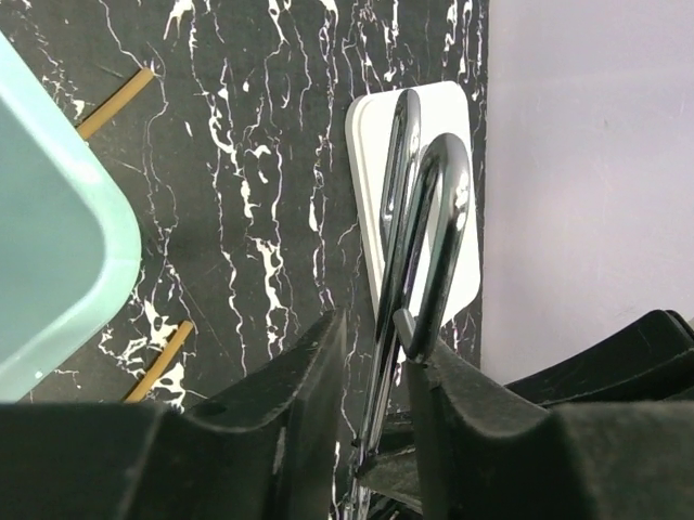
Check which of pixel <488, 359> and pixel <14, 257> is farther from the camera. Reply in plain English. Pixel <488, 359> is the more distant one.
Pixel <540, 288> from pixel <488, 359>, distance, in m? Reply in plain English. Straight line: 0.151 m.
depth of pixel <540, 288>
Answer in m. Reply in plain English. Looks like 0.670 m.
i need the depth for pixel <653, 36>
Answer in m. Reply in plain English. Somewhere near 0.533 m.
